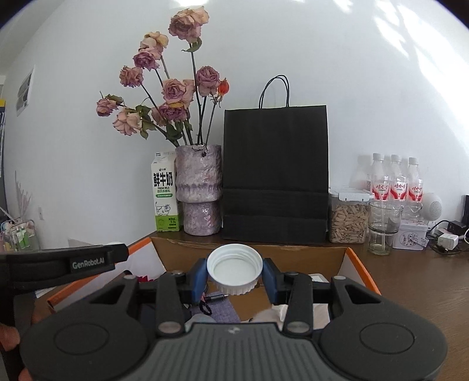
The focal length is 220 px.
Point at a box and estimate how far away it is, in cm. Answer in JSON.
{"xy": [168, 219], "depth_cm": 61.5}
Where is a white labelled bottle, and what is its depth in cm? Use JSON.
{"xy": [380, 179], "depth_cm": 47.6}
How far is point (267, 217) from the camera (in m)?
0.513
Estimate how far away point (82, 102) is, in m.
0.733
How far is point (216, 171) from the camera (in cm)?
55.3
